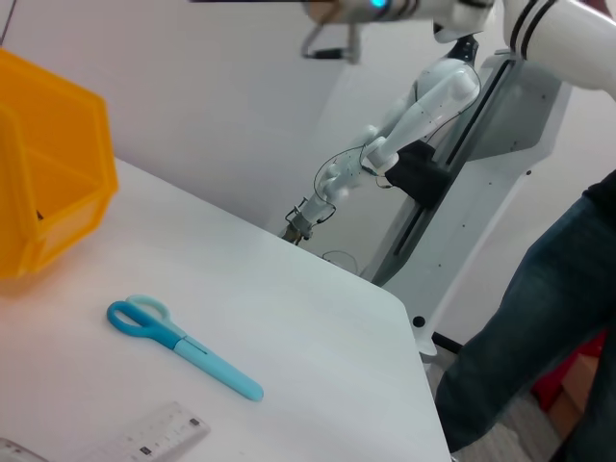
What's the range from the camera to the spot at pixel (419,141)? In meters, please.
1.92m
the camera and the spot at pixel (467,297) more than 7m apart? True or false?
false
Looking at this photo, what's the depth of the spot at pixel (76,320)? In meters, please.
0.39m
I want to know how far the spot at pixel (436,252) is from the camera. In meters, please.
2.03m
